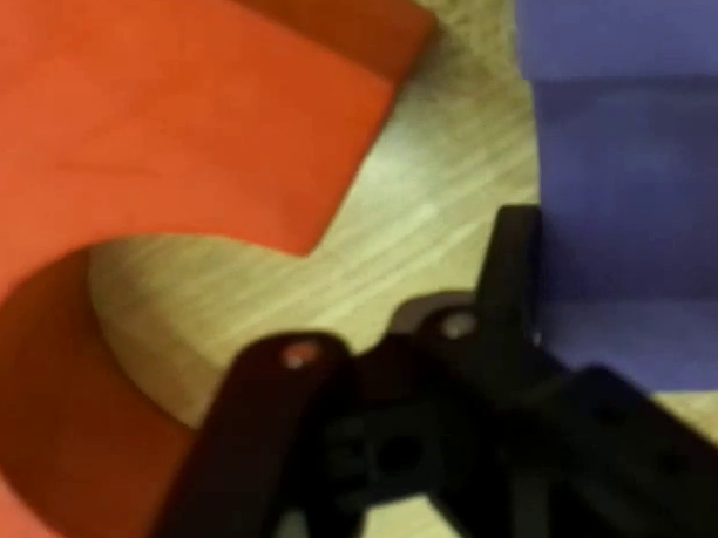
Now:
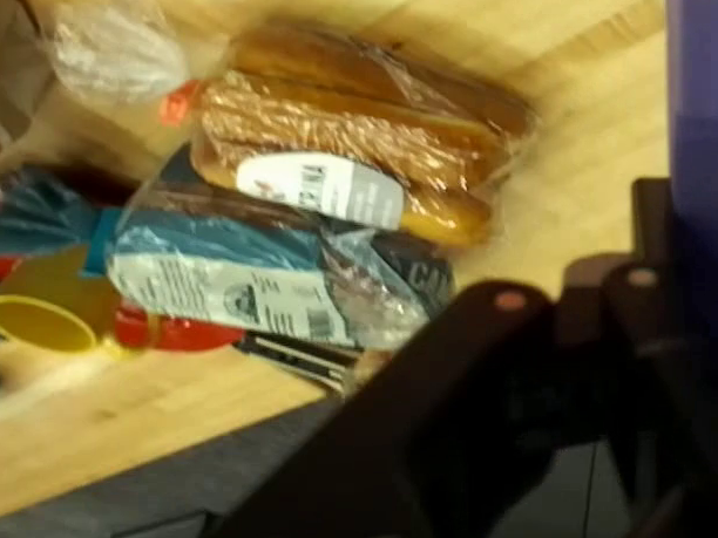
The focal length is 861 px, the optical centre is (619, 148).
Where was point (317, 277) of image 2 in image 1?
out of view
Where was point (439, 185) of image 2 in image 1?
out of view
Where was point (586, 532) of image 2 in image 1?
out of view
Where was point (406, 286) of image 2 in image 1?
out of view
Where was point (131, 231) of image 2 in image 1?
out of view
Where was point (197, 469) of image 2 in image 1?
out of view
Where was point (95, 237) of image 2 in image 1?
out of view
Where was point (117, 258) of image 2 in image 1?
out of view
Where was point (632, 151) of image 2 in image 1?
out of view
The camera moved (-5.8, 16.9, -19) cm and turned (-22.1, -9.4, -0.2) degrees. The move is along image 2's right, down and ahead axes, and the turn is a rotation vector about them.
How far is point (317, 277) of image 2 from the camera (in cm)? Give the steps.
In image 1: out of view, so can't triangulate
Depth by eye ≈ 58.7 cm
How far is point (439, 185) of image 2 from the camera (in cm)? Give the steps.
In image 1: out of view, so can't triangulate
Depth by eye ≈ 55.4 cm
